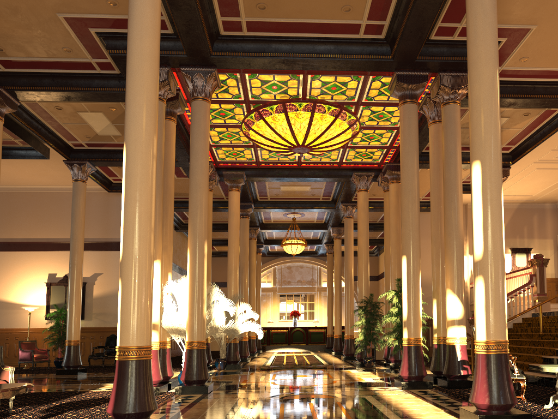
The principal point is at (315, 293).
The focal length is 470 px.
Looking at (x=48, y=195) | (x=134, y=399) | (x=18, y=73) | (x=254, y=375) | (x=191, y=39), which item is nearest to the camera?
(x=134, y=399)

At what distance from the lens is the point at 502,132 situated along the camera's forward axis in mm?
12429

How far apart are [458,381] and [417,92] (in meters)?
5.45

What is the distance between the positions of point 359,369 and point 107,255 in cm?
989

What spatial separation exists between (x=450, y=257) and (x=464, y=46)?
149 inches

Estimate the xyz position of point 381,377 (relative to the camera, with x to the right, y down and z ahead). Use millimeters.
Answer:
(1491, 1889, 10694)

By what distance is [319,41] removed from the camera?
836 cm

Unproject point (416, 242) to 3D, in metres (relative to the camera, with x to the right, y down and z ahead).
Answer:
(1.83, -0.95, 8.75)

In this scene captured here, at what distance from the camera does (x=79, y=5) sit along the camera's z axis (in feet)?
24.4

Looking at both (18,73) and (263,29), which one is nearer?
(263,29)

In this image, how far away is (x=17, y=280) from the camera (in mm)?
16428

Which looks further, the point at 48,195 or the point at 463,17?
the point at 48,195

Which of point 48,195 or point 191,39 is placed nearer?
point 191,39

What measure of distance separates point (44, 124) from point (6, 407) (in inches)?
302

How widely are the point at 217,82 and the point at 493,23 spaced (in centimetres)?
532

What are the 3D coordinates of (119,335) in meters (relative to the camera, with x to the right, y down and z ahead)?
(-2.08, 0.44, 5.02)

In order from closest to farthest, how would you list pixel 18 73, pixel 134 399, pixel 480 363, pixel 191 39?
pixel 134 399
pixel 480 363
pixel 191 39
pixel 18 73

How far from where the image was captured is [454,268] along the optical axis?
8759 mm

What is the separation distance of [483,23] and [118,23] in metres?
5.92

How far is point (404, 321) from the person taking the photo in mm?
8727

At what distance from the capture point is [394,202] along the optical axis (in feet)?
45.0

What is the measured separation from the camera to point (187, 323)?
27.7 ft

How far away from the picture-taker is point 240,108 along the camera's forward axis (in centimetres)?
1088
